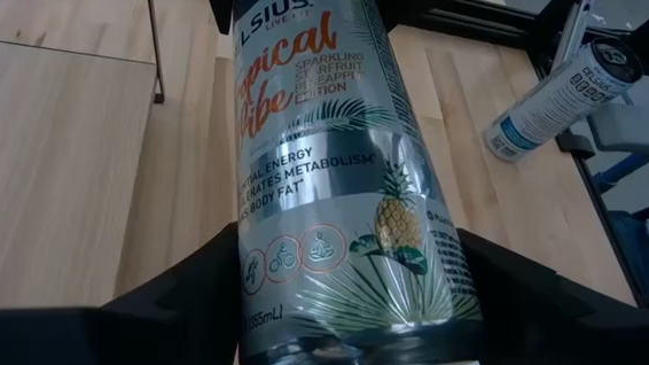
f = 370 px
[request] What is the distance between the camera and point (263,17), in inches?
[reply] Looks like 4.4 in.
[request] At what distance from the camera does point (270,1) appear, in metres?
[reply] Point (270,1) sits about 0.113 m away.
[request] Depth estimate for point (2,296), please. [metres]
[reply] 0.220 m, roughly.
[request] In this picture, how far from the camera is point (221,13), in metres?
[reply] Approximately 0.146 m.
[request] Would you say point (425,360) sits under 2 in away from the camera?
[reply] No.
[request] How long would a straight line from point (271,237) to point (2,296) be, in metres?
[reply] Just about 0.235 m.
